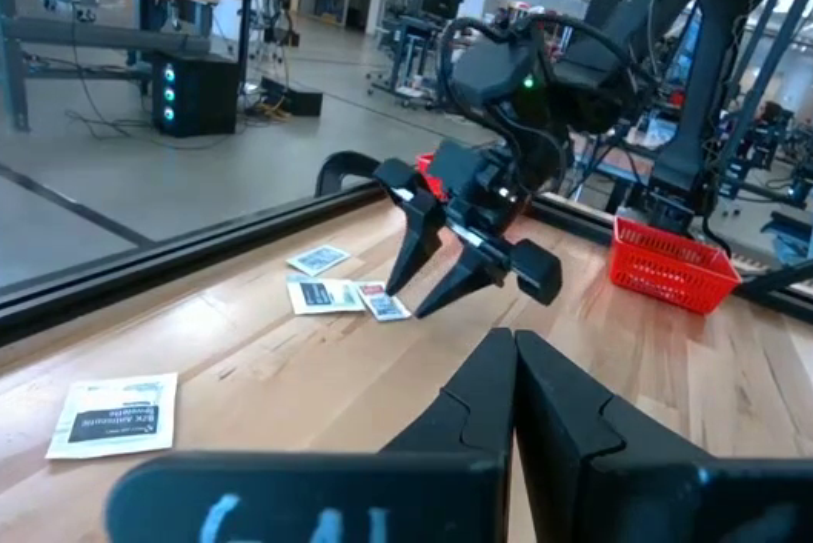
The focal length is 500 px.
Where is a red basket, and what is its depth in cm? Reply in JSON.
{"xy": [673, 268], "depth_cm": 57.2}
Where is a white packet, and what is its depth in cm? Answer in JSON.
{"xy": [117, 414], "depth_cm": 26.1}
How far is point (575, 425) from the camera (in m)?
0.066
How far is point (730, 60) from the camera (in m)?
0.563
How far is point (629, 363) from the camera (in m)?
0.446
